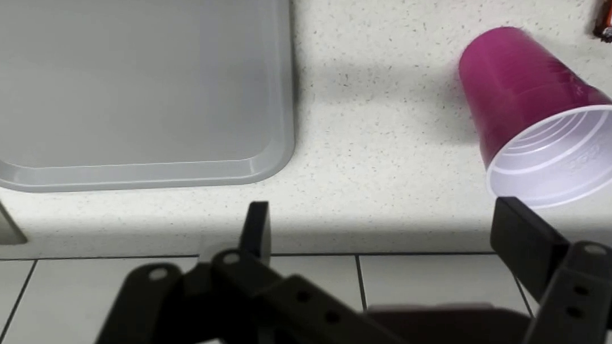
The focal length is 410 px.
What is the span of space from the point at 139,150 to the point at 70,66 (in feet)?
0.315

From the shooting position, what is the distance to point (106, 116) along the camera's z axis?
355 mm

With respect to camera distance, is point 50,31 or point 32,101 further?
point 32,101

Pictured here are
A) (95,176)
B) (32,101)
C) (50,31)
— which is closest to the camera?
(50,31)

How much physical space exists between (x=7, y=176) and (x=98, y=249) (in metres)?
0.152

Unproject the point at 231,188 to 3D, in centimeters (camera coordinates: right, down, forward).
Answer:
(-7.9, 1.8, 43.9)

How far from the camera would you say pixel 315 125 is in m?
0.380

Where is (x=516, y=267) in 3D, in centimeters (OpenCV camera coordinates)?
(7.3, 3.3, 14.5)

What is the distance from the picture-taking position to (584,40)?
1.076ft

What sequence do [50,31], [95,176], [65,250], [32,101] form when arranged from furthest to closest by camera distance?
[65,250], [95,176], [32,101], [50,31]

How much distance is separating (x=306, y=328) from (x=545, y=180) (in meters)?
0.281

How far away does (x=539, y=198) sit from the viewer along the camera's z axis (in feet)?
0.976

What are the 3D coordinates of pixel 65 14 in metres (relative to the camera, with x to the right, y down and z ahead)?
(-0.169, -0.110, 0.288)

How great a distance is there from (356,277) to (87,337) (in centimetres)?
31.7

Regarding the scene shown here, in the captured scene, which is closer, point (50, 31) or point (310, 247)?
point (50, 31)

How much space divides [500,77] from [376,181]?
18.7cm

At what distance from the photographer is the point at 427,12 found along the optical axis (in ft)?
0.996

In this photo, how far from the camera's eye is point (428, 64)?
33.7 centimetres

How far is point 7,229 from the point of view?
468 millimetres

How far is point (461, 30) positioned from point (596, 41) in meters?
0.112

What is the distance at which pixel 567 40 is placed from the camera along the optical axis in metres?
0.327

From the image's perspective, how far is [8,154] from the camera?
383 mm
